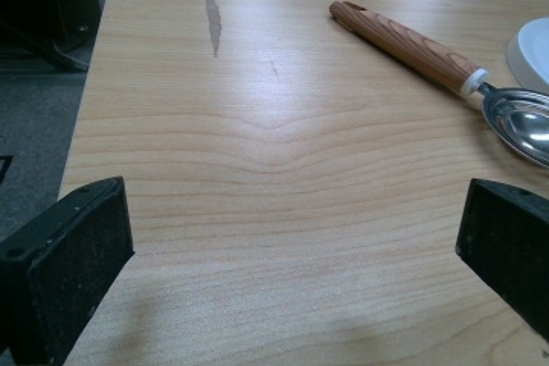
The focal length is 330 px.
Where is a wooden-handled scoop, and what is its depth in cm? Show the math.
Location: (444, 66)
Opposite edges: (399, 58), (414, 30)
Span in pixels = sqrt((414 - 399)^2 + (58 - 30)^2) = 32 px
Real span: about 2.0 cm
Distance = focal length * real span / span in pixels = 330 * 2.0 / 32 = 20.6 cm
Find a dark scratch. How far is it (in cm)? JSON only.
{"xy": [212, 38], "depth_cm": 21.5}
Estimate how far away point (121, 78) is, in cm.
17.8
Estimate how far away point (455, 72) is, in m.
0.197
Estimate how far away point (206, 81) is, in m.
0.186
